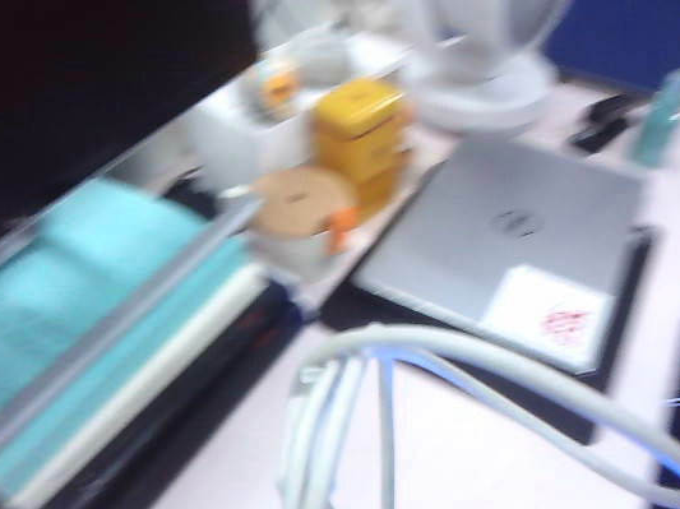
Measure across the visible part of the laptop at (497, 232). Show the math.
True size ~ 23.1 cm
Edge pixels: (416, 200), (622, 281)
Apparent size = sqrt((622 - 416)**2 + (281 - 200)**2) = 221 px
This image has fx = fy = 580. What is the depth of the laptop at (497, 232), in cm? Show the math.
Distance from the camera = focal length * true size / apparent size = 580 * 23.1 / 221 = 60.6 cm
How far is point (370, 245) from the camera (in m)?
0.62
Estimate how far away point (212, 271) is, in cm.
47.1
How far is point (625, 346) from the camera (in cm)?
54.2
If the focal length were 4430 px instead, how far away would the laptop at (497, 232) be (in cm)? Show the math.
Distance from the camera = focal length * true size / apparent size = 4430 * 23.1 / 221 = 463.0 cm
